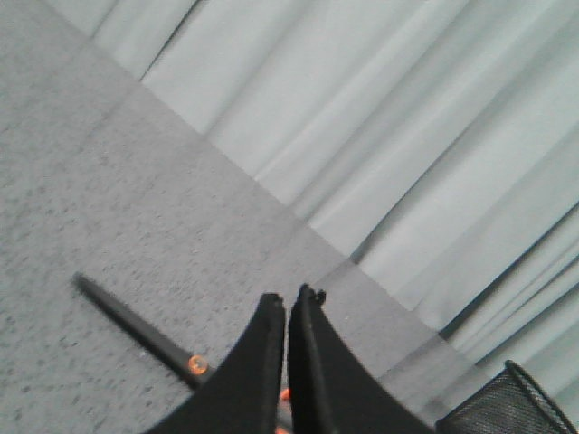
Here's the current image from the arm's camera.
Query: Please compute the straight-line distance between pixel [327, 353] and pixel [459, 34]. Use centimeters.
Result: Best guess: 61.0 cm.
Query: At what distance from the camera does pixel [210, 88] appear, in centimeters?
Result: 57.7 cm from the camera.
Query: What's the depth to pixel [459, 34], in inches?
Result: It's about 23.5 in away.
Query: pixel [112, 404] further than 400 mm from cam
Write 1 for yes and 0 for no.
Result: 0
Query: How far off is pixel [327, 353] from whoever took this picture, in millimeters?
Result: I'd say 84 mm.
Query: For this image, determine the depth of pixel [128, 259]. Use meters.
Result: It's about 0.285 m away.
